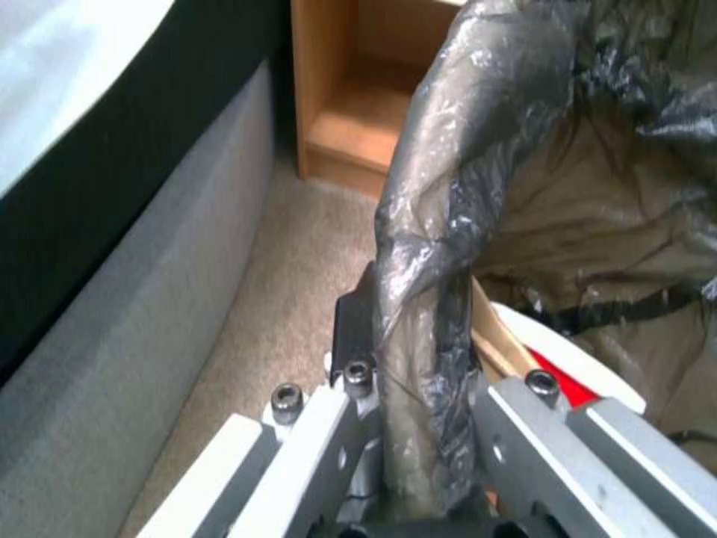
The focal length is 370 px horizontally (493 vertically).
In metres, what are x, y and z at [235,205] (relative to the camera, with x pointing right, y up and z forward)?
(-0.154, 0.066, 0.472)

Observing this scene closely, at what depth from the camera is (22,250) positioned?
0.738ft

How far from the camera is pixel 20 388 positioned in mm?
243

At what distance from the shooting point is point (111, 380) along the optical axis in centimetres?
31.0

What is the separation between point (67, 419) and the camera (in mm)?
274

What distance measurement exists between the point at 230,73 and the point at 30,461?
32.2cm

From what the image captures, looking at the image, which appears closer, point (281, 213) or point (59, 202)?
point (59, 202)

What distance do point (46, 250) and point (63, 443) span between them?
0.368 feet

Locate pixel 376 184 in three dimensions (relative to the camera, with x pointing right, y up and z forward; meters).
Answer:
(0.035, 0.115, 0.635)

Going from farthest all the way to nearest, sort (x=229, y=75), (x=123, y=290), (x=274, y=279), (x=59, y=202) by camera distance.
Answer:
(x=274, y=279) → (x=229, y=75) → (x=123, y=290) → (x=59, y=202)

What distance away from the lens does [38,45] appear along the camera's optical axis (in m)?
0.154

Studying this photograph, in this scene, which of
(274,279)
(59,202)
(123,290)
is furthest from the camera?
(274,279)

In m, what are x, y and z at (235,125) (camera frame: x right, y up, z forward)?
(-0.142, 0.132, 0.436)

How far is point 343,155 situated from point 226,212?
233 mm

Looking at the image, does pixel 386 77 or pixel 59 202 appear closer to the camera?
pixel 59 202

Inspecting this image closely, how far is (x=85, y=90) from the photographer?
0.577 feet

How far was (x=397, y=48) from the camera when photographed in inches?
29.44

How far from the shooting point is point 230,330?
1.641 ft

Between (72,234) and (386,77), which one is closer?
(72,234)

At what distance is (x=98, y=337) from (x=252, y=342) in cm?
21.5

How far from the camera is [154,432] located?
0.391m

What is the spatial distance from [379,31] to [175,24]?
0.515 metres

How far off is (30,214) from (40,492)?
6.06 inches
